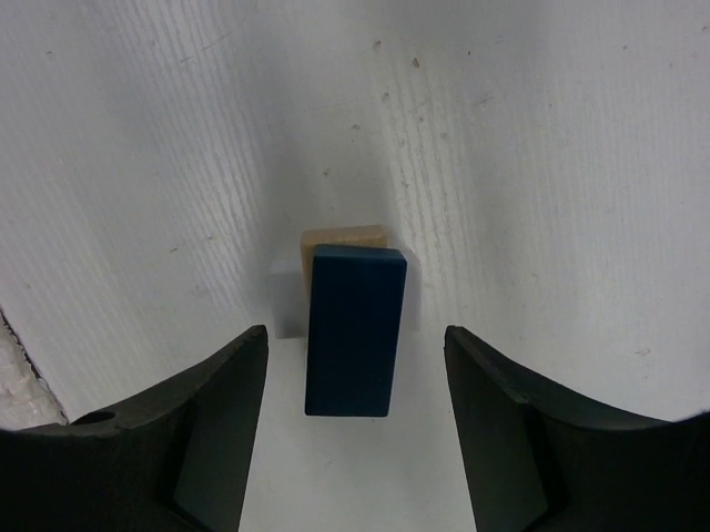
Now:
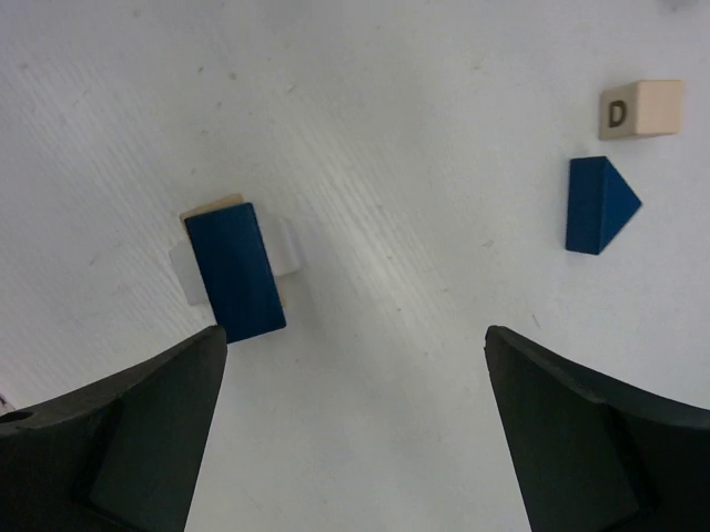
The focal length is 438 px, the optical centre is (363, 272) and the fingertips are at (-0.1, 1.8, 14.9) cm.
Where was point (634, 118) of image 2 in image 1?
out of view
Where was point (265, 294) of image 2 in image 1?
[381, 366]
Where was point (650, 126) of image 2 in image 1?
out of view
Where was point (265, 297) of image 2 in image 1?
[379, 370]
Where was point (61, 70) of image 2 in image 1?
out of view
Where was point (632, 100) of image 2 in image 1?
out of view
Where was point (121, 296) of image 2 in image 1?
[196, 297]
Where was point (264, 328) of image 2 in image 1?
[366, 408]
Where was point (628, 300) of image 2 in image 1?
out of view
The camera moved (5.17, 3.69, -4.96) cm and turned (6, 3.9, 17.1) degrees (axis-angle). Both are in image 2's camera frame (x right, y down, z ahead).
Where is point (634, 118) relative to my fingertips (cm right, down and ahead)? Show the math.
Match in image 1: out of view, so can't triangulate
Depth ~ 24.1 cm
Right of the camera ~ 15.1 cm
Down from the camera ~ -8.7 cm
From the fingertips = (right, down, depth) - fingertips = (15.1, -8.7, 24.1) - (-0.1, 1.8, 14.9) = (15.2, -10.5, 9.2) cm
Is that point where the fingertips would close? no
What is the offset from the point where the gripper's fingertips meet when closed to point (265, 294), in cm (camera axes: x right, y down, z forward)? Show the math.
Match in image 1: (381, 366)
Lens distortion: small
With the camera's turn undone = (381, 366) rotated by (-6, -3.9, -17.1) degrees = (386, 409)
Shift in x = 386 - 265 = 121 px
Pixels from centre = 386 - 363 = 23 px
Depth = (focal length * move right - pixels from centre * move ahead) / shift = (438 * 5.17 - 23 * (-4.96)) / 121 = (2264.46 - (-114.08)) / 121 = 2378.54 / 121 = 19.7 cm
Right of the camera = (x - centre x) * depth / focal length = (265 - 363) * 19.7 / 438 = -4.4 cm
Down from the camera = (y - centre y) * depth / focal length = (294 - 272) * 19.7 / 438 = 1.0 cm
From the fingertips = (right, down, depth) - fingertips = (-4.4, 1.0, 19.7) - (-0.1, 1.8, 14.9) = (-4.3, -0.8, 4.8) cm
Is that point where the fingertips would close? no
